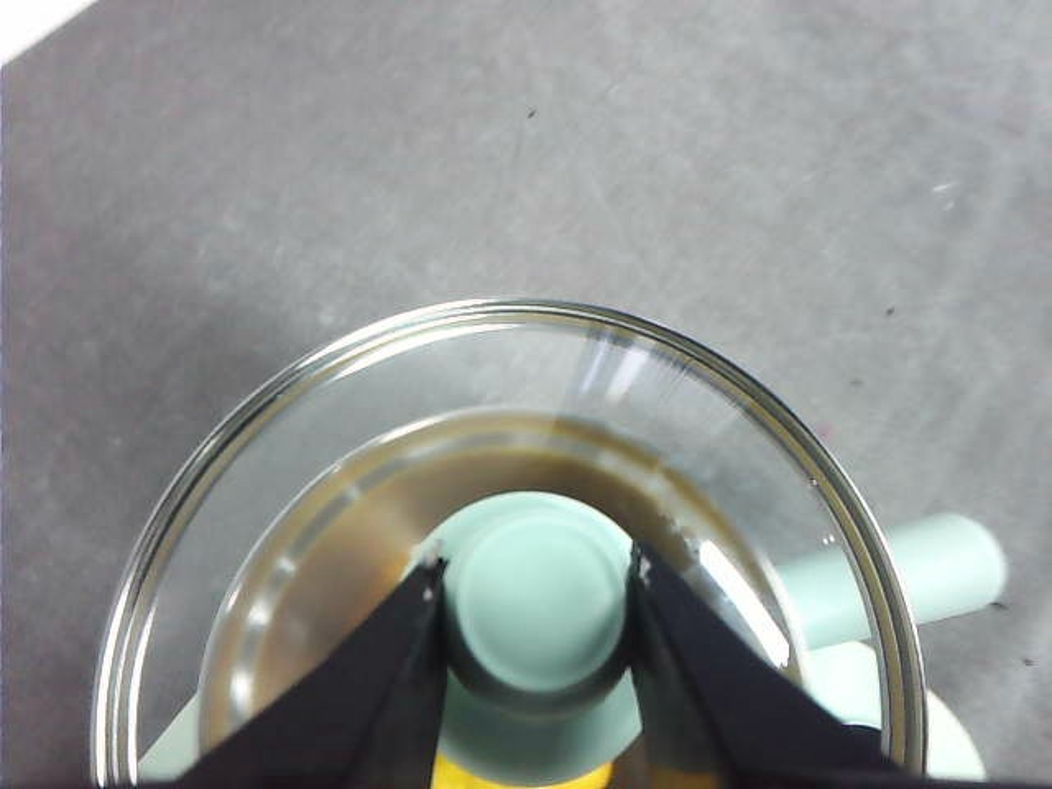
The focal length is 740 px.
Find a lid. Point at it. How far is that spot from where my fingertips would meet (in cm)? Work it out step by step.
Where the fingertips would meet: pixel (544, 574), depth ≈ 12.3 cm
Lid: pixel (585, 410), depth ≈ 17.8 cm
Ahead = object depth - fingertip depth = 17.8 - 12.3 = 5.5 cm
Right of the fingertips ≈ 1.0 cm
Down from the fingertips ≈ -2.6 cm
Total distance = √(ahead² + right² + down²) = √(5.5² + 1.0² + (-2.6)²) = 6.2 cm
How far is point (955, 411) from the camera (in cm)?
39.1
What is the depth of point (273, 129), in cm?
44.4
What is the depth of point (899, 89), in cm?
48.7
